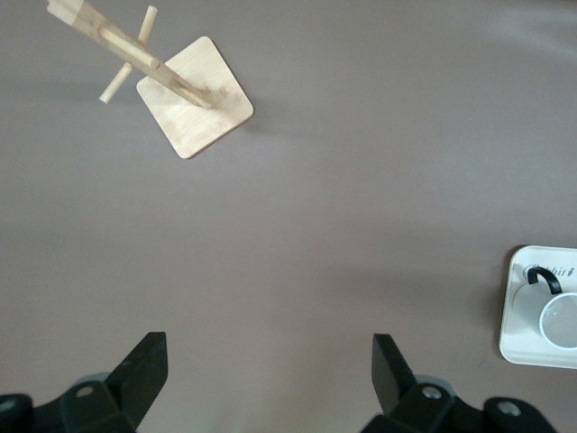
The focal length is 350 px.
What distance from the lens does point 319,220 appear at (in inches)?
25.26

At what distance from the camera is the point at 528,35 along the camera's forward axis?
588 mm

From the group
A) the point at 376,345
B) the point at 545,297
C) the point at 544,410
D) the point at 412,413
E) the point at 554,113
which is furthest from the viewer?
the point at 544,410

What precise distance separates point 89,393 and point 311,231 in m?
0.548

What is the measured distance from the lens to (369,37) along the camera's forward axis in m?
0.603

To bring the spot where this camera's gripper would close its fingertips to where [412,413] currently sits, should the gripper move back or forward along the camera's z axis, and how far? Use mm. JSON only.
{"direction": "back", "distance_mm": 67}

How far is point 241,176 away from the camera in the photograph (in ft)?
2.104

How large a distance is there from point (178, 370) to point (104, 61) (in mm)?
602

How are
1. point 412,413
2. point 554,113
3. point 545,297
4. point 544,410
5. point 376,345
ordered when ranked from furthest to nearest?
point 544,410 → point 554,113 → point 545,297 → point 376,345 → point 412,413

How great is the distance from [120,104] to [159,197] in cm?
18.4

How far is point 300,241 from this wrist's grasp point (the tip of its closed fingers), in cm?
48.4

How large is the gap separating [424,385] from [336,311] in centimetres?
56.1

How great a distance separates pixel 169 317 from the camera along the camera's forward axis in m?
0.678

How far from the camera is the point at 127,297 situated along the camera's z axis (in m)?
0.678

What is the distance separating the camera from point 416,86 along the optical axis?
1.991 ft

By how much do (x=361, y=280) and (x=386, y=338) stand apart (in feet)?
1.696

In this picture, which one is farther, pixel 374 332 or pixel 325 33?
pixel 374 332

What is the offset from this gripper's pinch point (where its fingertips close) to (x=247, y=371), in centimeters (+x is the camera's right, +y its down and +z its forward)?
(-7.5, 23.2, 51.6)

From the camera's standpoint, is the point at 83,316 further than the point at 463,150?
Yes

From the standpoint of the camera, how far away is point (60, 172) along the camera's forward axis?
2.166ft

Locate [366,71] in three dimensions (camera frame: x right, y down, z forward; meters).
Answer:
(0.132, -0.260, 0.609)

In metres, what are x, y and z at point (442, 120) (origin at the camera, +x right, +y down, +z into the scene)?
(0.265, -0.176, 0.611)

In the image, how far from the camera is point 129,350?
0.689 m

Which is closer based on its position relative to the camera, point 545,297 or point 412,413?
point 412,413

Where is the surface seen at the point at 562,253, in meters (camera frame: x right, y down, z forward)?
(0.482, 0.058, 0.616)

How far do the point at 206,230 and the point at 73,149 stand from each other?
0.970 ft

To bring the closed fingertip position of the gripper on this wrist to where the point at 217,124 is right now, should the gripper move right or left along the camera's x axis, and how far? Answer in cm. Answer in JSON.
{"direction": "left", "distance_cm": 12.2}
